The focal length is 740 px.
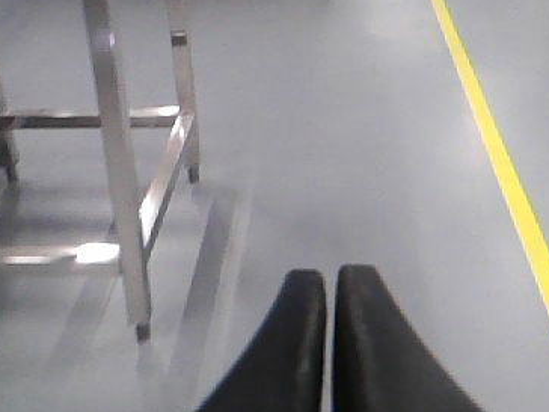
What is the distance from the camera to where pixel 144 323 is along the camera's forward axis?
1.435 metres

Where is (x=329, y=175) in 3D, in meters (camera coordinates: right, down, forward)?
(0.143, -0.078, 1.934)

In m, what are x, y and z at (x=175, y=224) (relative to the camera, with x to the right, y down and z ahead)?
(-0.229, 0.040, 1.777)

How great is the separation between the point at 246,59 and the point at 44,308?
4.328 feet

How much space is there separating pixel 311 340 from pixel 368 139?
6.663 feet

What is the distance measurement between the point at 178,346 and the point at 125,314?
0.145 m

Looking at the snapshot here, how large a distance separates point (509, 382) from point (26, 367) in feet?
2.824

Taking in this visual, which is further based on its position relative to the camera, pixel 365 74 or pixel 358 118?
pixel 365 74

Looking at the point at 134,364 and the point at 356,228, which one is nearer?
the point at 134,364

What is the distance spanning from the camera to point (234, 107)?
7.502 feet

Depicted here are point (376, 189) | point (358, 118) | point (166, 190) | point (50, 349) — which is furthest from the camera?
point (358, 118)

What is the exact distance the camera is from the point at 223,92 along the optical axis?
2.374 meters

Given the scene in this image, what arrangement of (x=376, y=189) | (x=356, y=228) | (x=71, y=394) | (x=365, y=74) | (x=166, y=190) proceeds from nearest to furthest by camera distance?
(x=71, y=394) → (x=166, y=190) → (x=356, y=228) → (x=376, y=189) → (x=365, y=74)

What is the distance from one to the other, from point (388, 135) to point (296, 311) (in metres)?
2.047

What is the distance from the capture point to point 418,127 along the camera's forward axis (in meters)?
2.153

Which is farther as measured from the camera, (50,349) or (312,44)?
(312,44)

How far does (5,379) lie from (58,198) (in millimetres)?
591

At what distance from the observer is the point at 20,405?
1349 mm

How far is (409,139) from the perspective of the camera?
209.1 centimetres

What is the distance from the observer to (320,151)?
6.707 feet

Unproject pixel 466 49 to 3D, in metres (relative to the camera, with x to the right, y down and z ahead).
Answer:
(0.704, -0.574, 2.655)

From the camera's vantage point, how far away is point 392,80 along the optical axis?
7.972 feet

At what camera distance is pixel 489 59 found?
101.08 inches
